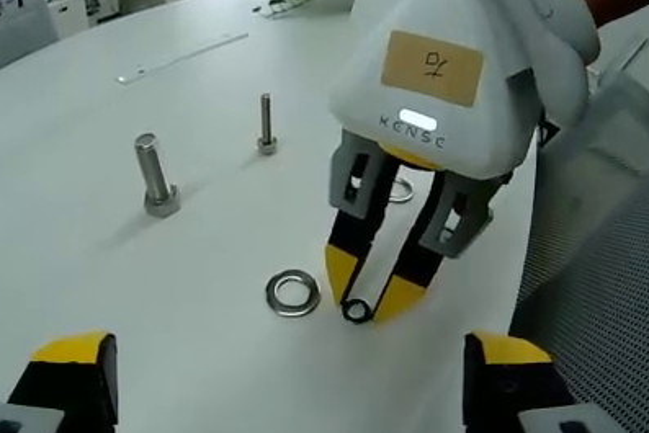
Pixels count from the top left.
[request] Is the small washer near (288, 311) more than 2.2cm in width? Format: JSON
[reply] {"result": true}
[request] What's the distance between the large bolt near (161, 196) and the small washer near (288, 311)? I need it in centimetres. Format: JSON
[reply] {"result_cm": 13.8}
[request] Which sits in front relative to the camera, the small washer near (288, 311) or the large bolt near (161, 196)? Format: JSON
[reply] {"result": "small washer"}
